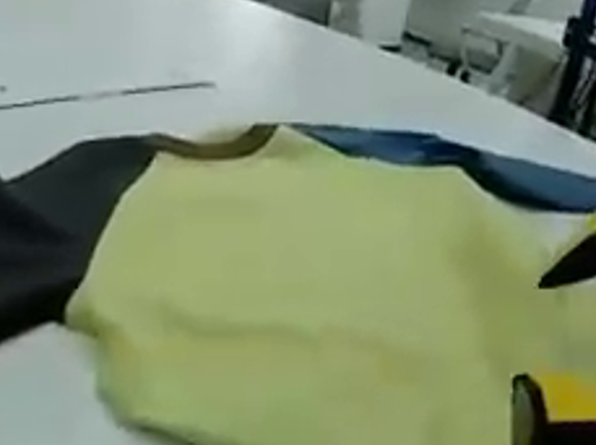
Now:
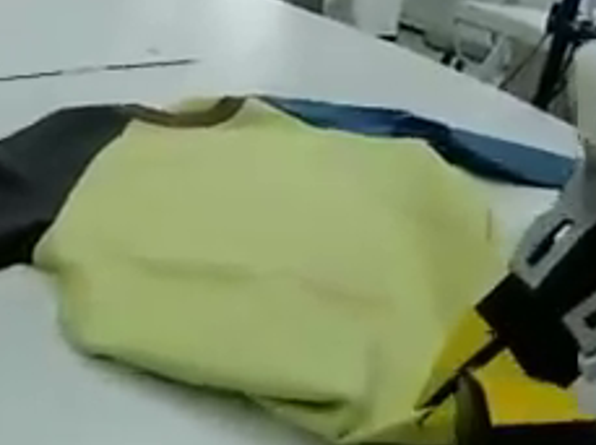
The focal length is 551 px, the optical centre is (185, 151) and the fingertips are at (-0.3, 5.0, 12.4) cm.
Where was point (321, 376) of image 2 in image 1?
out of view
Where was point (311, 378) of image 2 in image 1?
out of view
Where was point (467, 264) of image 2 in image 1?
[517, 310]
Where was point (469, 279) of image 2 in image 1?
[521, 335]
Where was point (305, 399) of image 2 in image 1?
out of view
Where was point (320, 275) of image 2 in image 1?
[368, 331]
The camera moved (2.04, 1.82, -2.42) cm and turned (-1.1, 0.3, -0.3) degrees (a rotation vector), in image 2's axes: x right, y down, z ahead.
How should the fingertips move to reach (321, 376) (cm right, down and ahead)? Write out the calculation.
Same point in image 1: out of view, so can't triangulate
Estimated depth ≈ 22.1 cm
Right of the camera ≈ 5.9 cm
Down from the camera ≈ 9.8 cm
From the fingertips = (right, down, depth) - fingertips = (5.9, 9.8, 22.1) - (-0.3, 5.0, 12.4) = (6.2, 4.8, 9.7) cm
Between the fingers? no
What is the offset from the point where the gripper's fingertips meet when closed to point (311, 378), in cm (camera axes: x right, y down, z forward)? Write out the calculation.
Same point in image 1: out of view, so can't triangulate
Estimated depth ≈ 21.8 cm
Right of the camera ≈ 5.4 cm
Down from the camera ≈ 9.8 cm
From the fingertips = (right, down, depth) - fingertips = (5.4, 9.8, 21.8) - (-0.3, 5.0, 12.4) = (5.7, 4.8, 9.4) cm
Between the fingers? no
